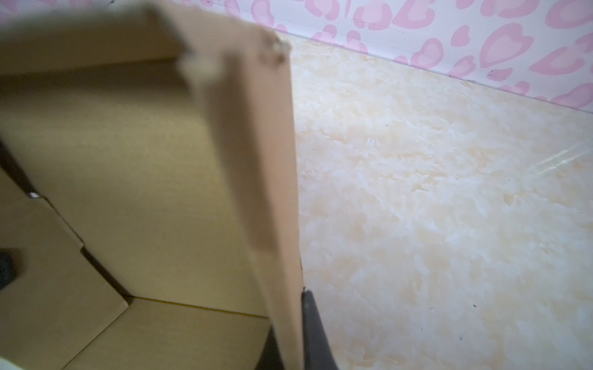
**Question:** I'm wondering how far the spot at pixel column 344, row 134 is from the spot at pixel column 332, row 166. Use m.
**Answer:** 0.067 m.

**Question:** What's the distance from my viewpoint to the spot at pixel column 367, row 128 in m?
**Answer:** 0.369 m.

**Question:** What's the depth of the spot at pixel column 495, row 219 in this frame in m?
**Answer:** 0.309 m.

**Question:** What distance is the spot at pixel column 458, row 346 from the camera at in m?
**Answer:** 0.241 m.

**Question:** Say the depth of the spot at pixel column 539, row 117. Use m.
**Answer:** 0.401 m.

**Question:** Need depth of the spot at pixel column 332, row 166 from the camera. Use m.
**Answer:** 0.333 m.

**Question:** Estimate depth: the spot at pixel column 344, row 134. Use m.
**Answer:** 0.361 m.

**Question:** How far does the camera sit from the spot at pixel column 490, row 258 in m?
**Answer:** 0.284 m.

